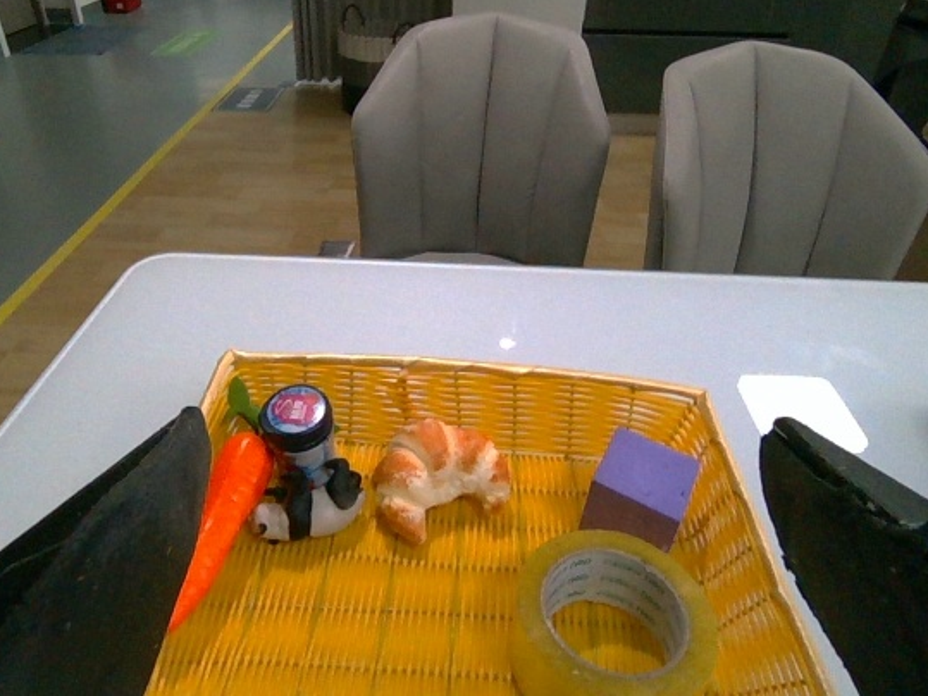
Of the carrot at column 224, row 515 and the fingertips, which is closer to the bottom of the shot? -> The carrot at column 224, row 515 is nearer the bottom of the shot than the fingertips.
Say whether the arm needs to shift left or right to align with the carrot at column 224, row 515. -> Pretty sure it's left.
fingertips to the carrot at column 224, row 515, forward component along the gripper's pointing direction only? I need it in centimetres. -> Something like 22.7 cm.
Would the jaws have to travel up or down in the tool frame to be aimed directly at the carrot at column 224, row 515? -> Shift down.
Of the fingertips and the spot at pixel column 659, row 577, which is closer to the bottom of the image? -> The spot at pixel column 659, row 577 is closer to the bottom edge than the fingertips.
